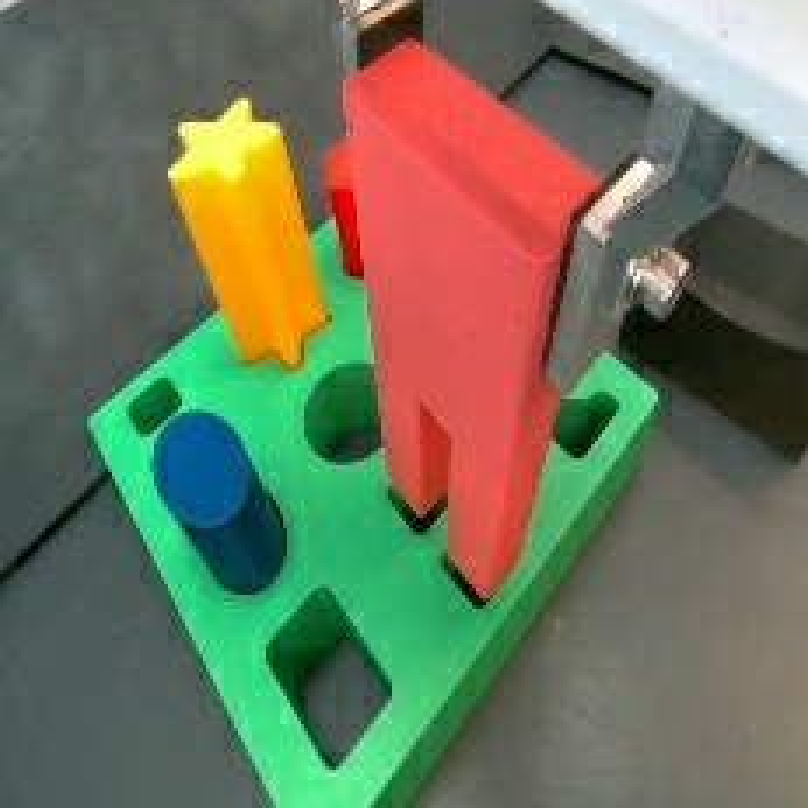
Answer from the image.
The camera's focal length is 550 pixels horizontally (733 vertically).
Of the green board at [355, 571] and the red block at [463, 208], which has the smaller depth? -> the red block
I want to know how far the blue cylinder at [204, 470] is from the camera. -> about 9.1 in
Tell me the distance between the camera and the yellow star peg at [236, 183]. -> about 9.8 in
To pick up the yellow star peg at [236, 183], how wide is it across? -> about 2.0 in
